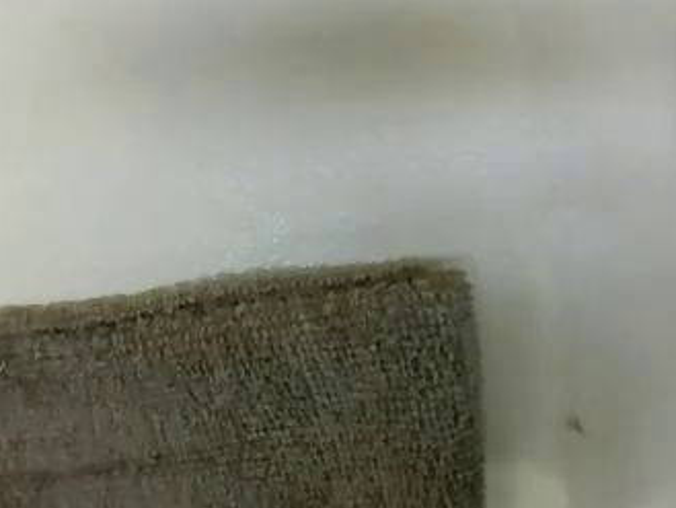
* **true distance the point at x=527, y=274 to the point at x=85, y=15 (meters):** 0.091
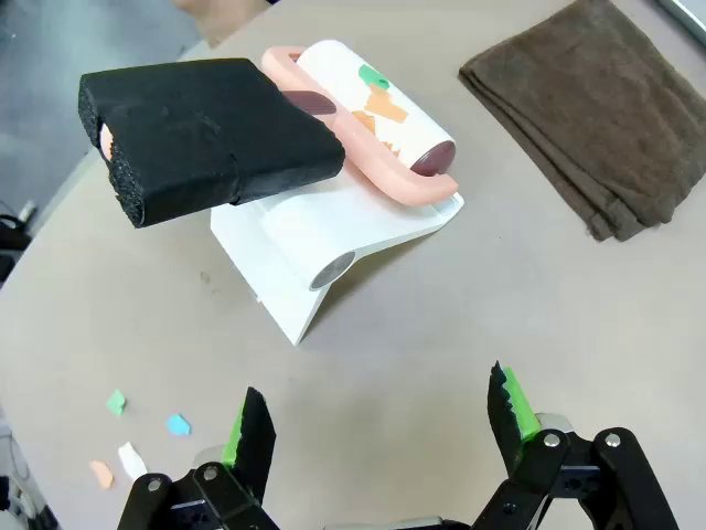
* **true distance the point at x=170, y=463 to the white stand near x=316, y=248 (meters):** 0.212
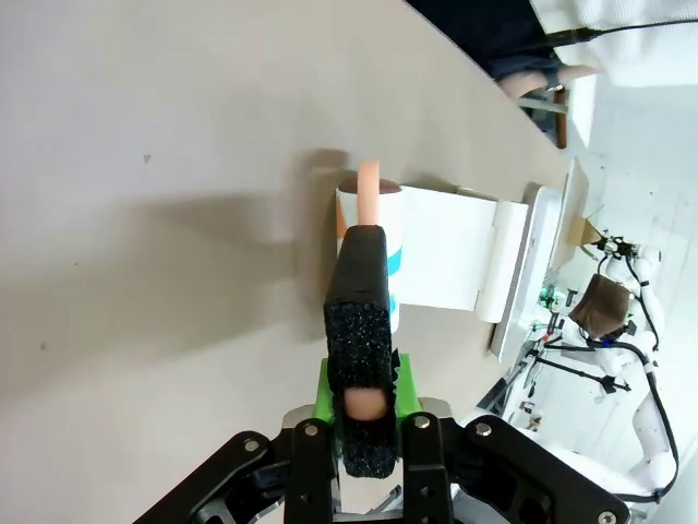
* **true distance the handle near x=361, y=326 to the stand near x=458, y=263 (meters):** 0.241
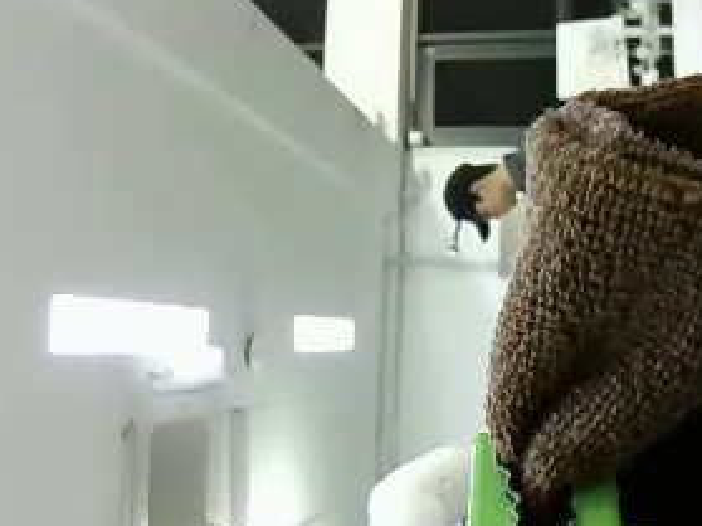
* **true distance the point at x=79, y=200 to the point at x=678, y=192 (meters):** 2.787
